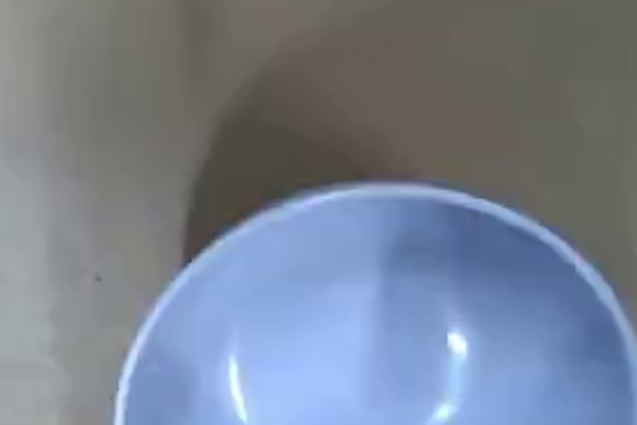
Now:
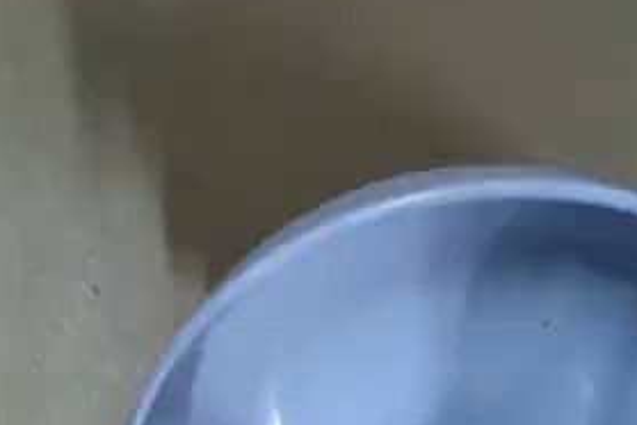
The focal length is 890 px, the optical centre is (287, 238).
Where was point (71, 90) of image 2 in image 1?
[89, 125]
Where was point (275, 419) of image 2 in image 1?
[233, 373]
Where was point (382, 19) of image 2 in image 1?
[313, 82]
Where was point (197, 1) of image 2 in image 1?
[182, 65]
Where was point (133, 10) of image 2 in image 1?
[136, 70]
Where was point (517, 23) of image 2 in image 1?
[408, 88]
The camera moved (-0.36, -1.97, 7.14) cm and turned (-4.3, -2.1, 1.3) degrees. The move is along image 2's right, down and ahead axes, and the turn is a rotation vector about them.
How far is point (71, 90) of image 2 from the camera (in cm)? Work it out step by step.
In image 1: (89, 125)
Lens distortion: small
Without the rotation = (89, 125) rotated by (4.3, 2.1, -1.3) degrees = (118, 62)
Parallax in x = 118 - 71 = 47 px
Pixels from centre = 118 - 287 = -169 px
Depth = (focal length × move right - pixels from centre × move ahead) / parallax = (890 × (-0.36) - (-169) × 7.14) / 47 = (-320.4 - (-1206.66)) / 47 = 886.26 / 47 = 18.9 cm
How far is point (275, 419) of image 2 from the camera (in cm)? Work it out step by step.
In image 1: (233, 373)
Lens distortion: small
Without the rotation = (233, 373) rotated by (4.3, 2.1, -1.3) degrees = (268, 306)
Parallax in y = 306 - 419 = -113 px
Pixels from centre = 306 - 238 = 68 px
Depth = (focal length × move down - pixels from centre × move ahead) / parallax = (890 × (-1.97) - 68 × 7.14) / (-113) = (-1753.3 - 485.52) / (-113) = -2238.82 / (-113) = 19.8 cm
